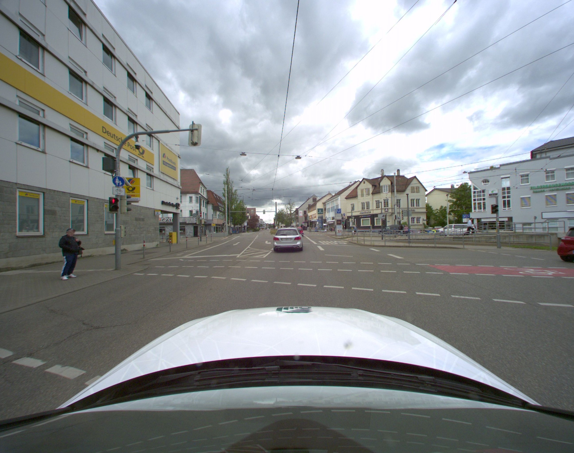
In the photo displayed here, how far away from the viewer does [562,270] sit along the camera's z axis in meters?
6.88

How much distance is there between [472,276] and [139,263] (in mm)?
13102

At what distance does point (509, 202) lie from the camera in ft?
104

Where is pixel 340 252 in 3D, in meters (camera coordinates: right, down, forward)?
(2.76, 1.52, 12.09)

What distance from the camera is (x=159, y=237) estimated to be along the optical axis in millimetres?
20011

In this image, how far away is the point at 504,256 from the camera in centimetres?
1014

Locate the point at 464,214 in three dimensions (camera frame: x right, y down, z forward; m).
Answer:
(31.91, -2.00, 39.44)

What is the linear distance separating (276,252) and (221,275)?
6.20 metres

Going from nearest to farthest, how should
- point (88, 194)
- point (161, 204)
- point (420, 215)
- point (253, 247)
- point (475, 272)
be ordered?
1. point (475, 272)
2. point (88, 194)
3. point (253, 247)
4. point (161, 204)
5. point (420, 215)

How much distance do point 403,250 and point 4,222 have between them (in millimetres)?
18450

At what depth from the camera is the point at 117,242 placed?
14.4 meters

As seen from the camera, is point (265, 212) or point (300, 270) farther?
point (265, 212)

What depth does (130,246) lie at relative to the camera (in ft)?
51.6

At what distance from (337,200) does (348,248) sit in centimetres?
4966

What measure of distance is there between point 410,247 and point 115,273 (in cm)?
1590

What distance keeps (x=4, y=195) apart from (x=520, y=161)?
49.8 metres

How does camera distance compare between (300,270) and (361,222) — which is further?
(361,222)

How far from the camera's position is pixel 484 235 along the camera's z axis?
744 inches

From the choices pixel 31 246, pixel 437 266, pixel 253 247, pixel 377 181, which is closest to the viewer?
pixel 437 266

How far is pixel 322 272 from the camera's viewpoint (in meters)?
7.03

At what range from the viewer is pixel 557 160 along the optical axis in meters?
28.3

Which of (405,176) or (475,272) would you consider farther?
(405,176)

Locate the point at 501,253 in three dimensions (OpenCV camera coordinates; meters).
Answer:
(10.90, 1.43, 11.11)
